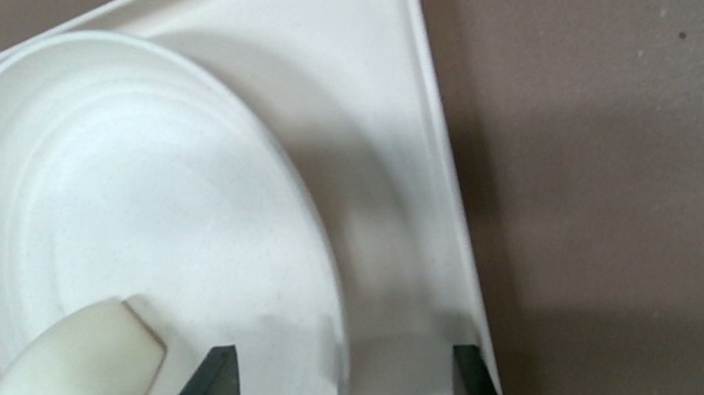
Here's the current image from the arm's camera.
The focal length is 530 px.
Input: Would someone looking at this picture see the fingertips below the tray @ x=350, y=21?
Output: Yep
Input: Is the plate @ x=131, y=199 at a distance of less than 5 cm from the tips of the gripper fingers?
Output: Nope
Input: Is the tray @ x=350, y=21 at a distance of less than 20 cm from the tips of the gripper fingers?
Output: Yep
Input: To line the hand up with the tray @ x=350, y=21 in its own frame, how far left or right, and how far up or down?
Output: 0.2 cm to the right, then 10.6 cm up
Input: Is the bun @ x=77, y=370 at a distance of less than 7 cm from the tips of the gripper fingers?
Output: Nope
